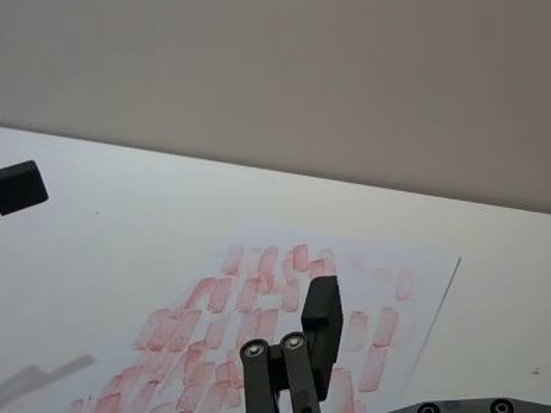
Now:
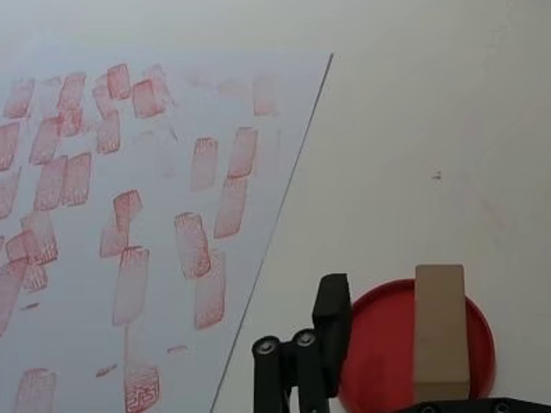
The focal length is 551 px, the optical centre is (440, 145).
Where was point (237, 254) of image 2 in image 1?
[374, 408]
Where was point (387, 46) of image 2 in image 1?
[504, 257]
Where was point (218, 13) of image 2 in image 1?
[376, 213]
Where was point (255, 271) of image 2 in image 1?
out of view
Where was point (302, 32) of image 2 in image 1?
[438, 237]
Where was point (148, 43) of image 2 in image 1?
[324, 231]
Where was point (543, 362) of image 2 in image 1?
out of view
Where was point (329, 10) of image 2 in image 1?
[461, 222]
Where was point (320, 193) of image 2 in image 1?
[441, 370]
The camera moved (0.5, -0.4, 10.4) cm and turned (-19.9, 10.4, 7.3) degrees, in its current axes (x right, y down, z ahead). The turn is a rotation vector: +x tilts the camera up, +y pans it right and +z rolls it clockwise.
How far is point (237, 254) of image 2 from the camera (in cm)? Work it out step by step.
Same point in image 1: (374, 408)
Lens distortion: small
With the camera's turn undone = (374, 408) rotated by (19.9, -10.4, -7.3) degrees = (301, 216)
Shift in x = 301 - 237 = 64 px
Pixels from centre = 301 - 440 = -139 px
Depth = (focal length · move right - pixels from centre · move ahead) / shift = (551 · 0.5 - (-139) · 10.4) / 64 = (275.5 - (-1445.6)) / 64 = 1721.1 / 64 = 26.9 cm
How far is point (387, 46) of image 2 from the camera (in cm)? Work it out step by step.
Same point in image 1: (504, 257)
Lens distortion: small
With the camera's turn undone = (504, 257) rotated by (19.9, -10.4, -7.3) degrees = (404, 61)
Shift in x = 404 - 387 = 17 px
Pixels from centre = 404 - 440 = -36 px
Depth = (focal length · move right - pixels from centre · move ahead) / shift = (551 · 0.5 - (-36) · 10.4) / 17 = (275.5 - (-374.4)) / 17 = 649.9 / 17 = 38.2 cm
